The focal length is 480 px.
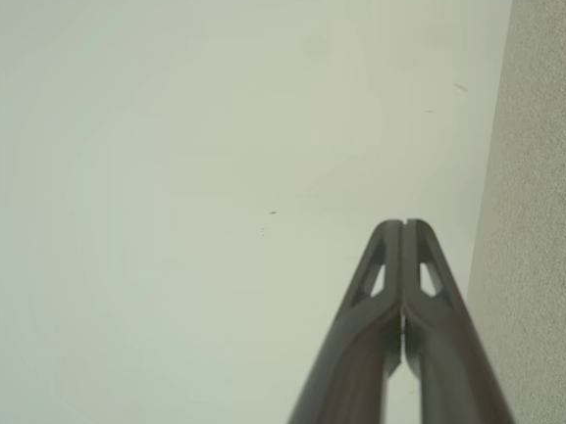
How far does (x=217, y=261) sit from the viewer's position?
2.118 ft

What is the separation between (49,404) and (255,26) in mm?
613

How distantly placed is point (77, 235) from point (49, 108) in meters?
0.155

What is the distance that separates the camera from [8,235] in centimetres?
67.2

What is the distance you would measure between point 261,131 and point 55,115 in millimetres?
215

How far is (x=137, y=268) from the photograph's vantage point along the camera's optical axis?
0.666 meters

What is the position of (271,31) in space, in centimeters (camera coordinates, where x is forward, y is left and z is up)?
(54.3, 1.3, 19.8)

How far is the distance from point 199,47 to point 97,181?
0.640 ft

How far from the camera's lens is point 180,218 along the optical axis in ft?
2.064

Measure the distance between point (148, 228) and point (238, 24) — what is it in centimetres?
26.4

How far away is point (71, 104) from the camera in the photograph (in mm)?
585

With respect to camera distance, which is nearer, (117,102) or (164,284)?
(117,102)

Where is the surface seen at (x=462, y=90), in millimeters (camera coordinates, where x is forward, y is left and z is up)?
(533, -207, 143)

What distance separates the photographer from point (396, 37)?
0.518 meters

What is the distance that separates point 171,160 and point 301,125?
0.497ft

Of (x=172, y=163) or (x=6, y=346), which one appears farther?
(x=6, y=346)

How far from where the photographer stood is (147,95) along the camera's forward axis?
22.71 inches

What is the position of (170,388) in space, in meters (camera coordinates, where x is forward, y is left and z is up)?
(0.750, 0.149, -0.244)

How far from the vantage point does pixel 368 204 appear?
0.618 metres

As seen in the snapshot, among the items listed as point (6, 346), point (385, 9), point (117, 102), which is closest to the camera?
point (385, 9)

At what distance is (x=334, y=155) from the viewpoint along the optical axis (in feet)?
1.927

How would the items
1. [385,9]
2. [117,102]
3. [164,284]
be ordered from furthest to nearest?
[164,284], [117,102], [385,9]
